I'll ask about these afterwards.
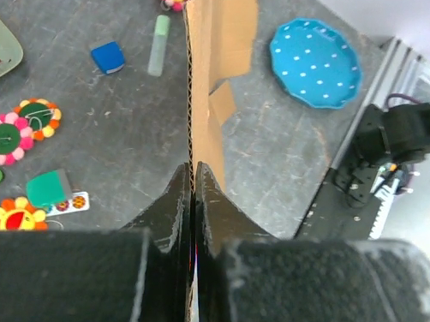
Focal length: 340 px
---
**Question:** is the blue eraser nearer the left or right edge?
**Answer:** left

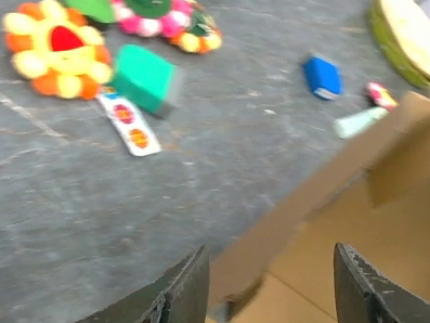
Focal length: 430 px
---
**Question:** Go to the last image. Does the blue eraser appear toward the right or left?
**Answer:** right

